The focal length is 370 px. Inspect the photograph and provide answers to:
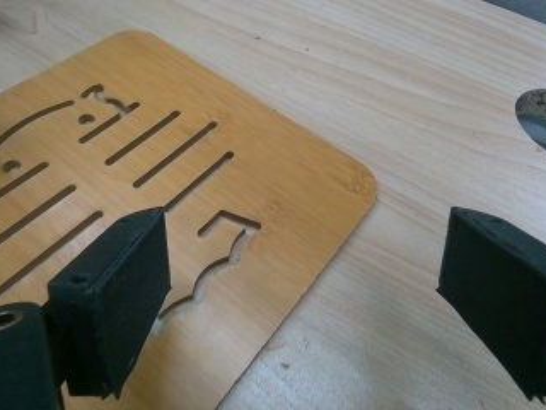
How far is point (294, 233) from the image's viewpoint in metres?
0.125

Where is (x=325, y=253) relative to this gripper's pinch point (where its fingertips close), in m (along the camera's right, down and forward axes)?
(0.008, 0.010, 0.010)

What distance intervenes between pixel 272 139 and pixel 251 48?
0.062 meters

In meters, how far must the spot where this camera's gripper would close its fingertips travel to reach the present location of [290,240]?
0.013

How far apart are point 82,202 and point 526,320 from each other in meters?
0.128

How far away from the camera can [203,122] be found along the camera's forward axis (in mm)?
148

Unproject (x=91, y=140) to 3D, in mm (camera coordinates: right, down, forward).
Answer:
(-68, -24, 139)

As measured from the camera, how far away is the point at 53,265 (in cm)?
11.2

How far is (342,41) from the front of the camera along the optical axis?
19.0 cm

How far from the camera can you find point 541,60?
0.199 meters

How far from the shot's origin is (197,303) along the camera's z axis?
11.2 centimetres

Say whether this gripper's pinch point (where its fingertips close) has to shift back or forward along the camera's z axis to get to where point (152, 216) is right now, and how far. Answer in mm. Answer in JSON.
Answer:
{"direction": "back", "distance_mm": 29}

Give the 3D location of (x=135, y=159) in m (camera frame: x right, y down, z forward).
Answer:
(-0.051, -0.017, 0.136)

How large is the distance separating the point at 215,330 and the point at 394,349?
0.054 meters

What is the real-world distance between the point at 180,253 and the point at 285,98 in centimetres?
8.5

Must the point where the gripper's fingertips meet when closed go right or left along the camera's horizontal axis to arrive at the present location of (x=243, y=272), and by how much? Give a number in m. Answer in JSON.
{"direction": "left", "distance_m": 0.018}

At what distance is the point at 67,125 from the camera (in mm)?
142

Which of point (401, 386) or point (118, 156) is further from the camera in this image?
point (118, 156)

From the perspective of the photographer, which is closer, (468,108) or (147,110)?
(147,110)

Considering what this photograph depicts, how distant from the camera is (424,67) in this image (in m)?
0.186

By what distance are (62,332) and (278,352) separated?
0.063m

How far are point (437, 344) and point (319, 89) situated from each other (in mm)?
114

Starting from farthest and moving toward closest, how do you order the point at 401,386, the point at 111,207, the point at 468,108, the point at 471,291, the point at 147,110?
the point at 468,108 → the point at 147,110 → the point at 111,207 → the point at 401,386 → the point at 471,291

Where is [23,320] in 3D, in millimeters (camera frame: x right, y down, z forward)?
(-39, 18, 57)

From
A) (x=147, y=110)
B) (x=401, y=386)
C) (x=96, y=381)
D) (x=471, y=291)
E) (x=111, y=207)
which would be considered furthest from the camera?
(x=147, y=110)

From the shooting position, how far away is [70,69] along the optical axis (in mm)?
158
